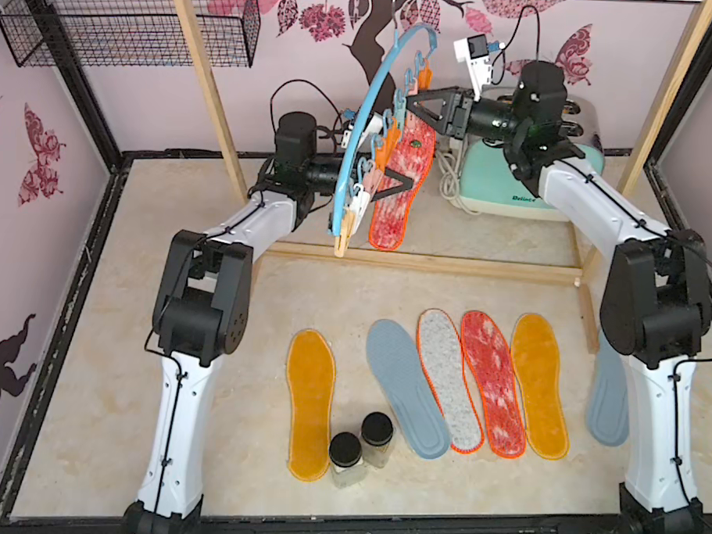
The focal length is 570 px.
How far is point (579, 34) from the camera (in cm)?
106.9
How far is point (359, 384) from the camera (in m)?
0.912
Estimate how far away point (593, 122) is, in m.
1.081
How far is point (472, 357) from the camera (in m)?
0.932
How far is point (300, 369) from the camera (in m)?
0.927
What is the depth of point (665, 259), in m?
0.620
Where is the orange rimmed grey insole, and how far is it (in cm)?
(438, 337), 95.6 cm
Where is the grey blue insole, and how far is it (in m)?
(391, 345), 0.954 m
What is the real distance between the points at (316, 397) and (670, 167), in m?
0.917
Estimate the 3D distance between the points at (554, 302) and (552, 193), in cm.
34.9
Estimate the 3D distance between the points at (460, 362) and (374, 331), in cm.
15.4
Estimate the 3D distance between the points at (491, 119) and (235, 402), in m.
0.588
